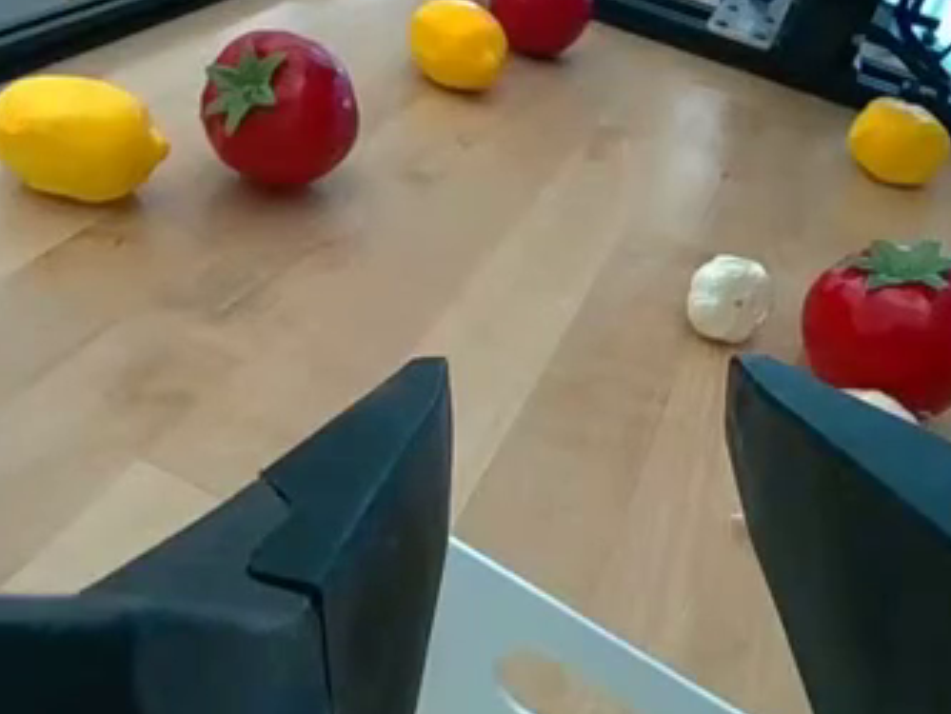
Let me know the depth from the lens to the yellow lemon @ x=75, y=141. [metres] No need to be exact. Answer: 0.36 m.
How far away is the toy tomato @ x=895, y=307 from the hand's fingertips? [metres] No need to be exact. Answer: 0.27 m.
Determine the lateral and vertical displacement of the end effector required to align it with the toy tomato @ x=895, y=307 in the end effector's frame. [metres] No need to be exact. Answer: 0.14 m right; 0.08 m down.
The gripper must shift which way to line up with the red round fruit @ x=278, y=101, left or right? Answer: Left.
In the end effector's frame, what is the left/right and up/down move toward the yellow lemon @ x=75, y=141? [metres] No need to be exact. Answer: 0.18 m left; 0.03 m down.
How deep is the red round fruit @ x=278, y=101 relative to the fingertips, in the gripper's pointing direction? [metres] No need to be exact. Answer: 0.28 m.
